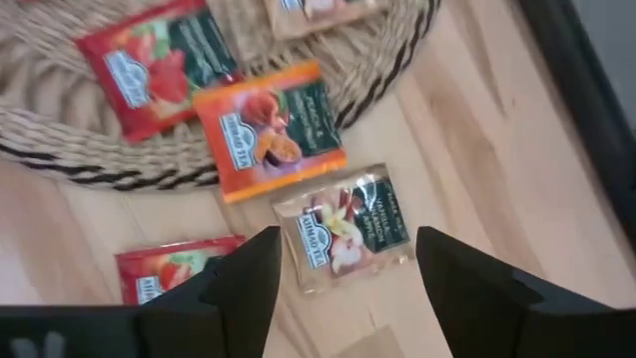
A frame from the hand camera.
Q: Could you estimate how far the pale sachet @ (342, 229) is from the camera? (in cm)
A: Estimated at 20.3 cm.
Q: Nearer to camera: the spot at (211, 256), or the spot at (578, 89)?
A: Should be the spot at (211, 256).
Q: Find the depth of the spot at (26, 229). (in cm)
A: That's 18.3 cm.
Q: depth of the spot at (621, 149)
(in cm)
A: Its depth is about 22.0 cm.
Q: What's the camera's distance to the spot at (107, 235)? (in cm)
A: 18.8 cm.
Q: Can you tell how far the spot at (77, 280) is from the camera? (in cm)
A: Estimated at 18.5 cm.
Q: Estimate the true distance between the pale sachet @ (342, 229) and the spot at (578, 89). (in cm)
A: Somewhere around 19.0 cm.
